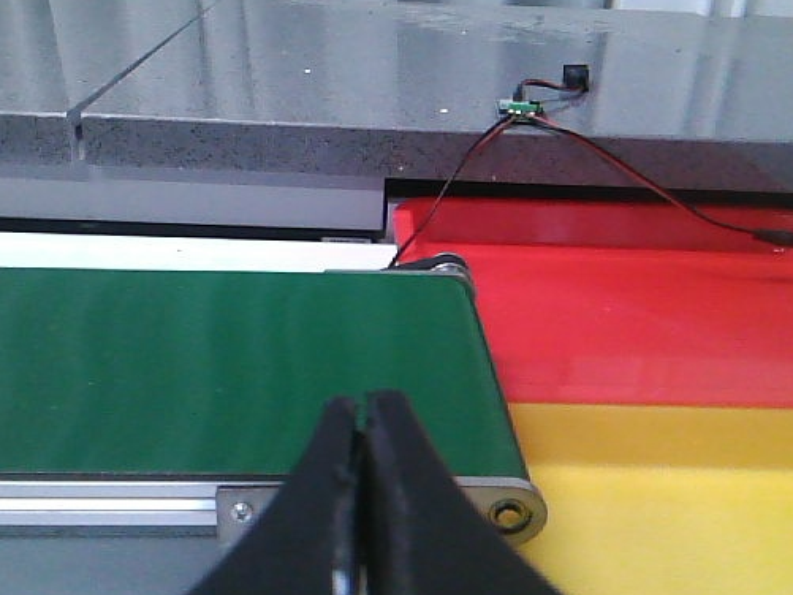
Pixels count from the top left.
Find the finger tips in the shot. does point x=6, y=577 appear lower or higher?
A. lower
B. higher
A. lower
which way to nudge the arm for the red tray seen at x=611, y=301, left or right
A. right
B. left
A. right
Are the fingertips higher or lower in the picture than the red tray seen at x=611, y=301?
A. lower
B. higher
A. lower
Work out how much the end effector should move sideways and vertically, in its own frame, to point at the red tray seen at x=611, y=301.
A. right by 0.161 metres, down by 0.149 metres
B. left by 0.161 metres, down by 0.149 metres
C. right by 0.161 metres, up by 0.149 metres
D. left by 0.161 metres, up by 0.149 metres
A. right by 0.161 metres, down by 0.149 metres
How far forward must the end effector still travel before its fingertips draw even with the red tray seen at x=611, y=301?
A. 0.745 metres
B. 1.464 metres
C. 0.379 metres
C. 0.379 metres
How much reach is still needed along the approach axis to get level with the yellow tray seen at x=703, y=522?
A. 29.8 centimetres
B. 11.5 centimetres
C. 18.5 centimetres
C. 18.5 centimetres
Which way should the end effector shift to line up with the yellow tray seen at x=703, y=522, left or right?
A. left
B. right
B. right
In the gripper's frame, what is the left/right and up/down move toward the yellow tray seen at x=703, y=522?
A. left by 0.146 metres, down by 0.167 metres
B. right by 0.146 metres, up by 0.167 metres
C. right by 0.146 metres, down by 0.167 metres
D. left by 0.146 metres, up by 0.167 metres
C. right by 0.146 metres, down by 0.167 metres
